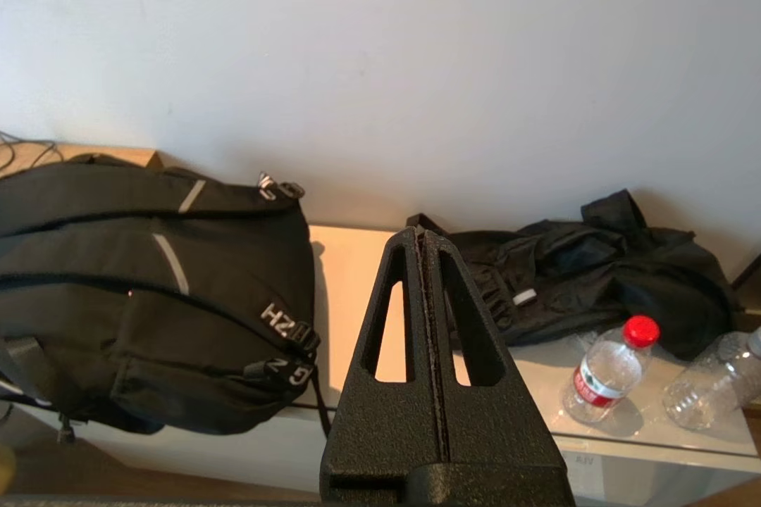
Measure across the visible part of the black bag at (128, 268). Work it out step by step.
Real size ≈ 31.5 cm
Endpoints: (112, 425), (139, 167)
Apparent size = sqrt((139 - 112)^2 + (425 - 167)^2) = 259 px
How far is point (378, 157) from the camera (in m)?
0.71
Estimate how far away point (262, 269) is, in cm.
55.6
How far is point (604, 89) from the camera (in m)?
0.58
